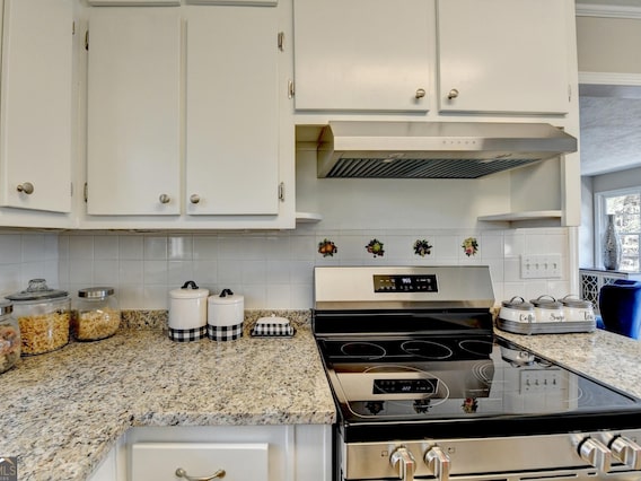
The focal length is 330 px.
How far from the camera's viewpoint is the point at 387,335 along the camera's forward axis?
1412 mm

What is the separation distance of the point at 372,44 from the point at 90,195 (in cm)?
113

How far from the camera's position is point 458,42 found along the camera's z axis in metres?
1.23

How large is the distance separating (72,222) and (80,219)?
0.03 m

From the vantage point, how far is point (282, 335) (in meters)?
1.33

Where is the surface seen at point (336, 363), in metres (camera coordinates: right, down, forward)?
(0.05, 0.42, 1.13)

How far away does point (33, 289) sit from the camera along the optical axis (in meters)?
1.13

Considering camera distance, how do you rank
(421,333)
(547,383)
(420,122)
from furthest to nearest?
(421,333) → (420,122) → (547,383)

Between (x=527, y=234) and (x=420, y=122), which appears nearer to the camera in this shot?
(x=420, y=122)

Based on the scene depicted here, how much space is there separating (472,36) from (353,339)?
124cm

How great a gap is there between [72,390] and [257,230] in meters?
0.77

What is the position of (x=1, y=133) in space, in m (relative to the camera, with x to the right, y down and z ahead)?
(-0.83, -0.28, 0.82)

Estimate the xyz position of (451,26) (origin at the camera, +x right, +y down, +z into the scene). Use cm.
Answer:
(48, -78, 122)

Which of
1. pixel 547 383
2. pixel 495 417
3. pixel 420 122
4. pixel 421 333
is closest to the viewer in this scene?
pixel 495 417

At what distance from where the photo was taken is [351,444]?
74 cm

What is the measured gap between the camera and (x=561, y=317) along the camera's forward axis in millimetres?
1426

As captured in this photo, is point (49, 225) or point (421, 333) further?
point (421, 333)

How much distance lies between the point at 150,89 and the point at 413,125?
3.03 feet

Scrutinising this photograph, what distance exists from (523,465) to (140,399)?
0.93 m

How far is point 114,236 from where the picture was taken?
1.43 meters

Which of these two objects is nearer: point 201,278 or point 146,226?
point 146,226

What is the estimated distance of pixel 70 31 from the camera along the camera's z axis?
1065mm

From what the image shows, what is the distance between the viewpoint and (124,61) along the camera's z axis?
1.12 meters
